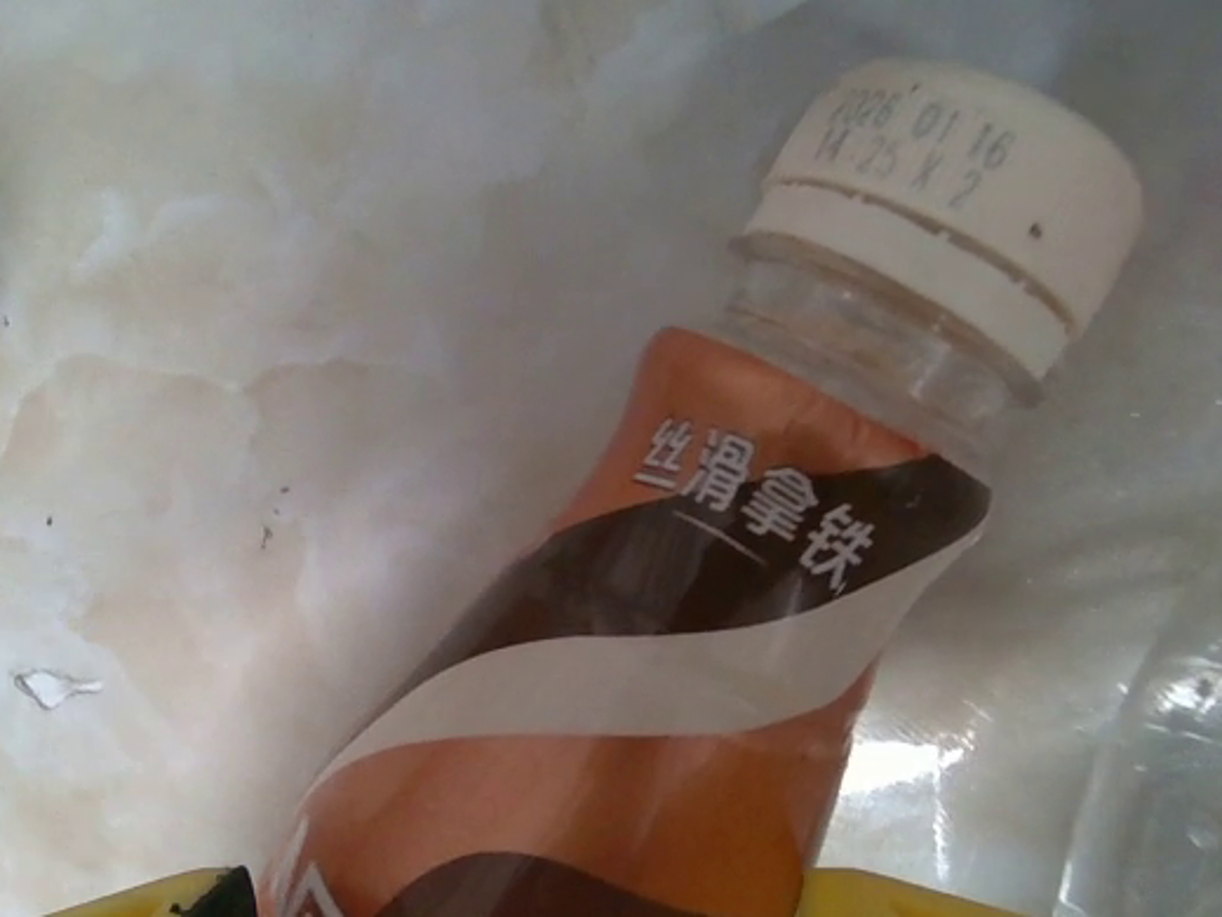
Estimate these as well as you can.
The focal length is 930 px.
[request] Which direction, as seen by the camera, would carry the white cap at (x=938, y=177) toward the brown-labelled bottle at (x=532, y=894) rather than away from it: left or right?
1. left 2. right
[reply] 1. left
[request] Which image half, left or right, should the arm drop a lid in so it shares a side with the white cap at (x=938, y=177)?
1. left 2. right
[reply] 2. right
